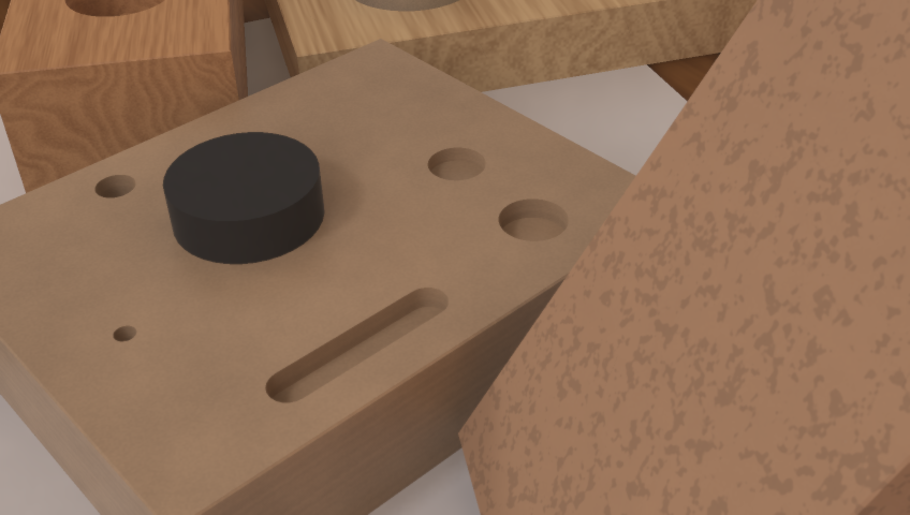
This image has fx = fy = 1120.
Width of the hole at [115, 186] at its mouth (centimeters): 1.1
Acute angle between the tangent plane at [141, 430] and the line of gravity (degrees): 90
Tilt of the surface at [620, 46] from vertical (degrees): 0
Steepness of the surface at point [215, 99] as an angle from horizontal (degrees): 90
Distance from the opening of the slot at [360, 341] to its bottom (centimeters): 0.6
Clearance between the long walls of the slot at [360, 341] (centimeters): 1.1
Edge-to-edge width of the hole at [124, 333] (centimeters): 0.6
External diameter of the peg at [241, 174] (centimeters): 4.1
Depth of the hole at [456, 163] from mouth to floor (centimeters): 0.5
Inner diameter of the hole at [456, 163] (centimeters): 1.7
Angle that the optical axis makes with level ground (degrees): 39
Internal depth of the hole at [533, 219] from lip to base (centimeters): 0.6
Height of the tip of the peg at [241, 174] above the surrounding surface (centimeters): 1.4
